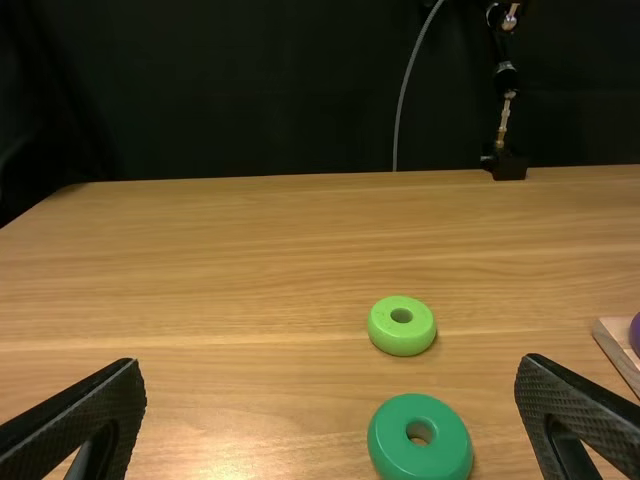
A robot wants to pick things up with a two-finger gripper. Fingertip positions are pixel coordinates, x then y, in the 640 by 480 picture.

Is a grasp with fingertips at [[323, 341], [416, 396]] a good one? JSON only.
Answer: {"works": false, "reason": "misses"}

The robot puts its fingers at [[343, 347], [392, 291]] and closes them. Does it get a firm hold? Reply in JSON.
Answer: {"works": false, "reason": "slips"}

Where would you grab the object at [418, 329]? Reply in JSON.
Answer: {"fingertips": [[354, 326], [448, 338]]}

